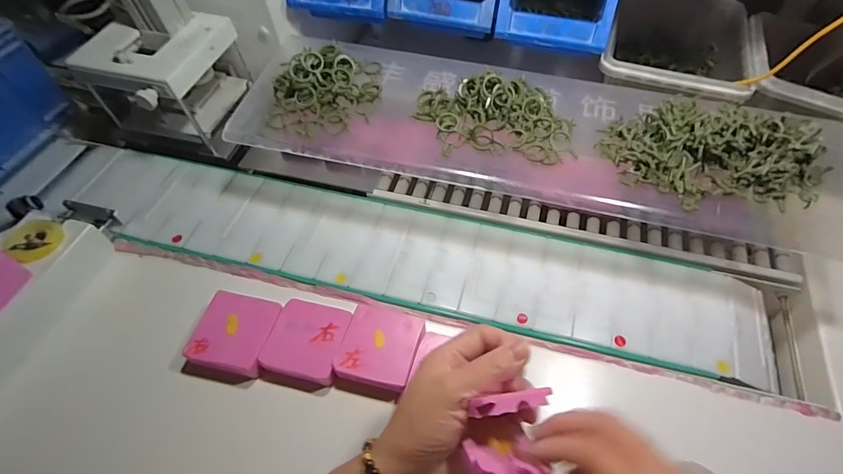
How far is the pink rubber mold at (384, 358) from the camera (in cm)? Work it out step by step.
Opposite edges: (391, 308), (362, 394)
Actual size ≈ 8.4 cm
Apparent size = √((391 - 362)² + (394 - 308)²) = 91 px
Focal length ≈ 430 px
Depth = focal length · actual size / apparent size = 430 · 8.4 / 91 = 39.7 cm
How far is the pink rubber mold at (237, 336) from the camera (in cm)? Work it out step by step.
Opposite edges: (244, 294), (215, 377)
Actual size ≈ 8.2 cm
Apparent size = √((244 - 215)² + (377 - 294)²) = 88 px
Depth = focal length · actual size / apparent size = 430 · 8.2 / 88 = 40.1 cm
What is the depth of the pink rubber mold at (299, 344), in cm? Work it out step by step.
Opposite edges: (314, 303), (290, 385)
Actual size ≈ 8.0 cm
Apparent size = √((314 - 290)² + (385 - 303)²) = 85 px
Depth = focal length · actual size / apparent size = 430 · 8.0 / 85 = 40.5 cm
